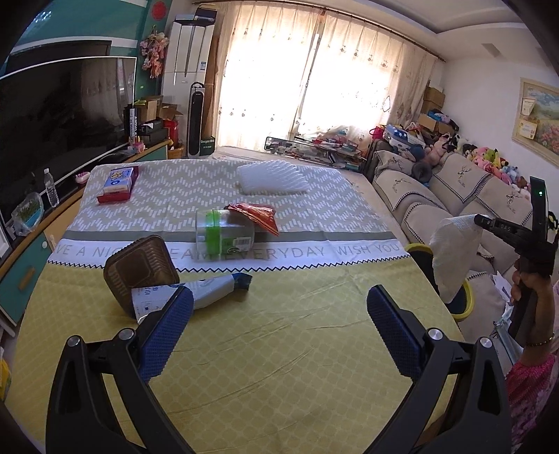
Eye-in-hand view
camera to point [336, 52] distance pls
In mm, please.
1956 mm
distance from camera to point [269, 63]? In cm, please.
213.9 cm
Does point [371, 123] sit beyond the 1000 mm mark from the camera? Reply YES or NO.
YES
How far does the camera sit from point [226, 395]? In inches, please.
5.4 in
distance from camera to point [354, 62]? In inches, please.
79.3 in
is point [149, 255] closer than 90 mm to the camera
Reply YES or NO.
NO
